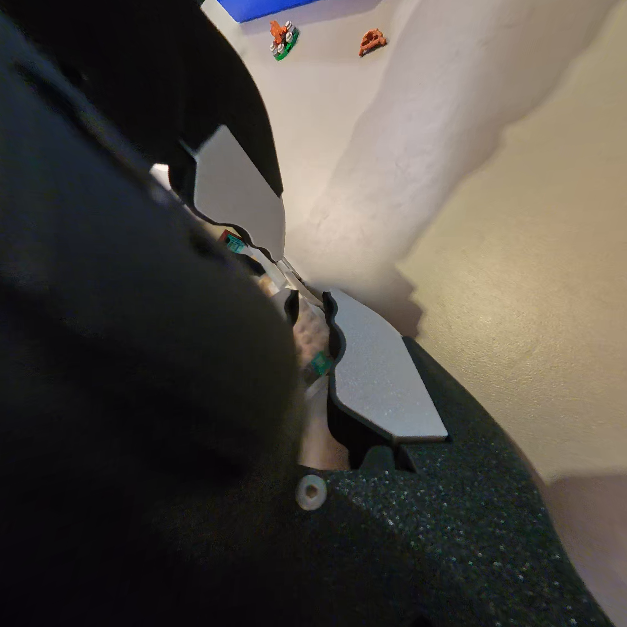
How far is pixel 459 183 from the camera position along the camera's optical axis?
5.12 inches

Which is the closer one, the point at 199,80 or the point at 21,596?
the point at 21,596

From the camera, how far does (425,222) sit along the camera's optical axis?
0.446 feet

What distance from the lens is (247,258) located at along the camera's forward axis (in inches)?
6.30

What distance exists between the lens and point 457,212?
0.418 ft

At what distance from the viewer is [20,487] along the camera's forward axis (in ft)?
0.101

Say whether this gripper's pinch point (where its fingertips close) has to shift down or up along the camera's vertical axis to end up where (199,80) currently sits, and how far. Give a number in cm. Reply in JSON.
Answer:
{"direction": "up", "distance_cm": 5.1}

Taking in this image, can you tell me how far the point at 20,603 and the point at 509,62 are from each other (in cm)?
22.4

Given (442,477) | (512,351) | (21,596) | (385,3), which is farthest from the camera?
(385,3)

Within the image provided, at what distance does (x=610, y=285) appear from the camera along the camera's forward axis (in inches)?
3.56

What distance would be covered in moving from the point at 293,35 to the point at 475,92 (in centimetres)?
22.0

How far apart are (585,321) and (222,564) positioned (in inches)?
4.96

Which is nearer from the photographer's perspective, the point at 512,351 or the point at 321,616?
the point at 321,616

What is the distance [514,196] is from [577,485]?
4.33 inches

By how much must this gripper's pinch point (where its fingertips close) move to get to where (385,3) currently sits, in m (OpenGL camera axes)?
(0.053, 0.217, -0.048)

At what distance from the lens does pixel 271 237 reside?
133 millimetres

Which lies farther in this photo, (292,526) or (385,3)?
(385,3)

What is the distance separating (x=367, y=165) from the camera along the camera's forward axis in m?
0.168

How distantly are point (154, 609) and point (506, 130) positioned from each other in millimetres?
190

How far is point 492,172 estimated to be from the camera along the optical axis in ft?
0.399

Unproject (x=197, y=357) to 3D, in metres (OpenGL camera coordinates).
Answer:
(-0.020, -0.008, -0.046)

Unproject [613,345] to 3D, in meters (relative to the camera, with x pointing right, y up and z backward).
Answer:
(0.099, -0.010, -0.087)

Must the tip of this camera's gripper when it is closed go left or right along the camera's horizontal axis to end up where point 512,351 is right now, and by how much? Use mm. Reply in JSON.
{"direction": "right", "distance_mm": 78}

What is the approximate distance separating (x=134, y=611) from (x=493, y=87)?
0.213 meters

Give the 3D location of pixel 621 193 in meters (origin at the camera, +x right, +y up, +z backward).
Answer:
(0.110, 0.043, -0.094)

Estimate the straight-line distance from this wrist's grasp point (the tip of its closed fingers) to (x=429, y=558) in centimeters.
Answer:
11.5

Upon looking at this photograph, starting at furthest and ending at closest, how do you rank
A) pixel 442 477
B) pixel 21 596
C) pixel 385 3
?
pixel 385 3 → pixel 442 477 → pixel 21 596
